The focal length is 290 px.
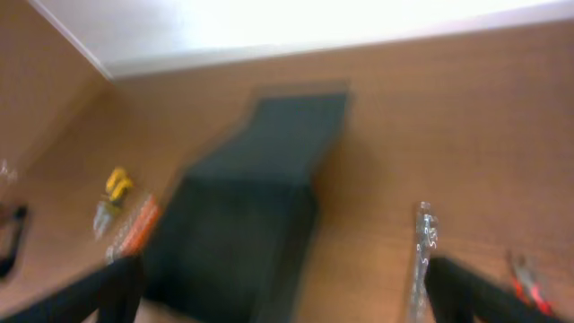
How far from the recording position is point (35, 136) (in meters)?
0.847

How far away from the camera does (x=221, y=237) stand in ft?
1.143

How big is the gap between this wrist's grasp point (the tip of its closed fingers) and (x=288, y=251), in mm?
229

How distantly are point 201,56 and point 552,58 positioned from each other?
71.5 cm

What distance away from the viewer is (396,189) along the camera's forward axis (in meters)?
0.372

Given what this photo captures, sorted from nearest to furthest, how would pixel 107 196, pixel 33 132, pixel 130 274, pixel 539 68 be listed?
pixel 130 274 < pixel 539 68 < pixel 107 196 < pixel 33 132

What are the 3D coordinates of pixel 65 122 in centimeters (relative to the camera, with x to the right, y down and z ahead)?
(-63.6, -11.1, 83.9)

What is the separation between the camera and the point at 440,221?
332mm

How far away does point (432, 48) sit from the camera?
0.483 m

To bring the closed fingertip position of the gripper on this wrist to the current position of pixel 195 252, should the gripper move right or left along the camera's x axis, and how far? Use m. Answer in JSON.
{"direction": "left", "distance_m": 0.106}

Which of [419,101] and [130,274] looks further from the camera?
[419,101]

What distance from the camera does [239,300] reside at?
29.8cm

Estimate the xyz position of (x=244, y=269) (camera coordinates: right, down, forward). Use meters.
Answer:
(-0.044, 0.119, 0.316)

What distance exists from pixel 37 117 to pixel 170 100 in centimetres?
47.9

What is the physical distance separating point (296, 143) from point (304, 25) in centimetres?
36.6

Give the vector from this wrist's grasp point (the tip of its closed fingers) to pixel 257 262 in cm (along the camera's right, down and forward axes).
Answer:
(-2.9, 7.6, 22.2)

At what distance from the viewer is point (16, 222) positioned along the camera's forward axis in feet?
1.140

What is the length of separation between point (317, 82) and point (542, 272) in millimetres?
406

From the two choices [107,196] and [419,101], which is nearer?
[419,101]

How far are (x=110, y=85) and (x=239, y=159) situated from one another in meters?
0.697

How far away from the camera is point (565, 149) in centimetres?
32.7

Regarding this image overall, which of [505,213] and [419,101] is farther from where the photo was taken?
[419,101]

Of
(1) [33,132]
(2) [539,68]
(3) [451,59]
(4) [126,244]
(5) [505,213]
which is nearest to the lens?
(5) [505,213]

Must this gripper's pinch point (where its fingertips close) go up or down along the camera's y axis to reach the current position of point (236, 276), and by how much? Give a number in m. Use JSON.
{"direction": "down", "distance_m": 0.091}

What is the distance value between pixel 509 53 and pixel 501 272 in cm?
32.3

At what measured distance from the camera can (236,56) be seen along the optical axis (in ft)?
2.332

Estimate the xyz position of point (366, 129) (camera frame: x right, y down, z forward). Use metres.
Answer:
(0.124, -0.047, 0.441)
